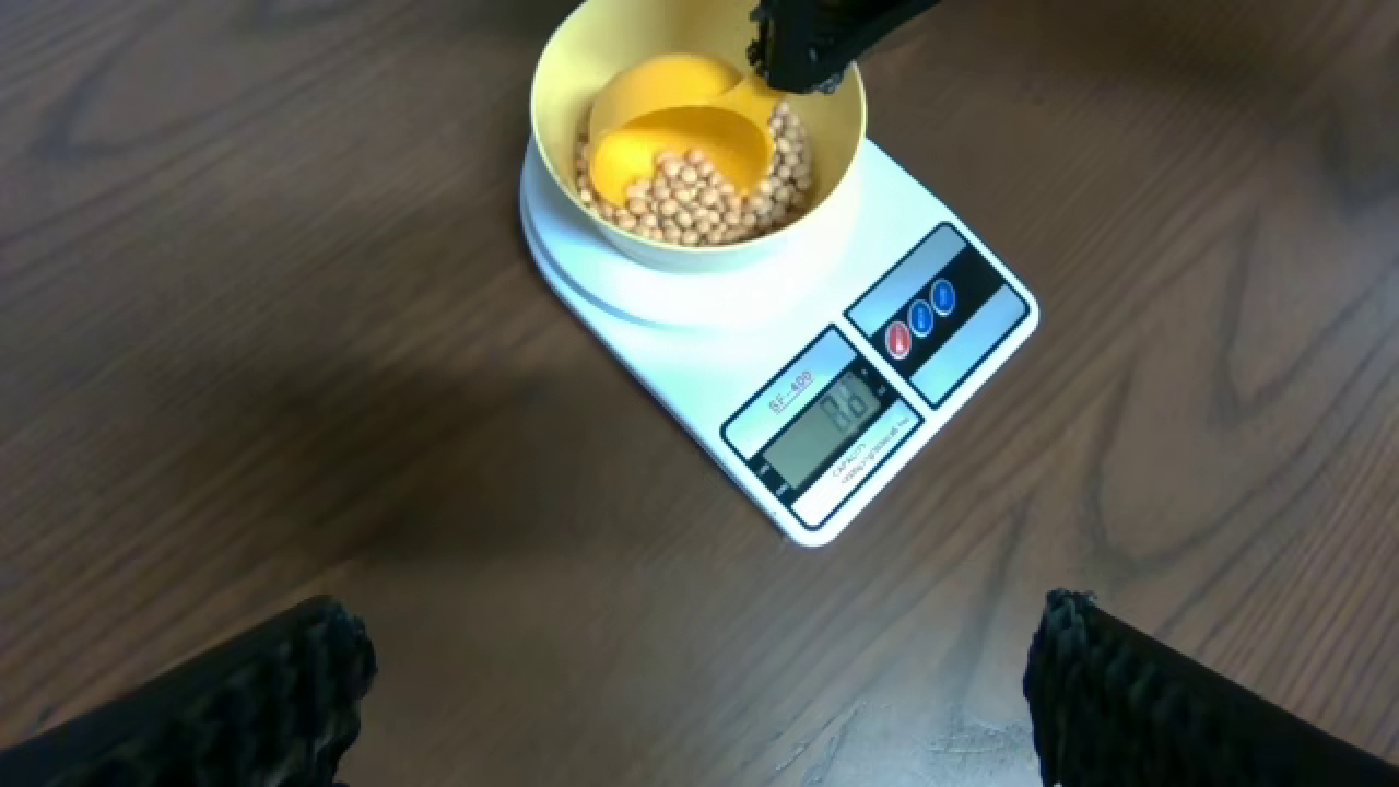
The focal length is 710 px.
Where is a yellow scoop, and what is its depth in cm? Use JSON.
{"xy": [678, 106], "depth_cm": 22.9}
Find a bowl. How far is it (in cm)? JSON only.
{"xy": [615, 33], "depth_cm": 27.6}
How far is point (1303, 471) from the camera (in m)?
0.306
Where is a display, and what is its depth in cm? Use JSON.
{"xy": [842, 412], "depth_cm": 28.7}
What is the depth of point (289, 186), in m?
0.327
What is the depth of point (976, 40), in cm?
37.1
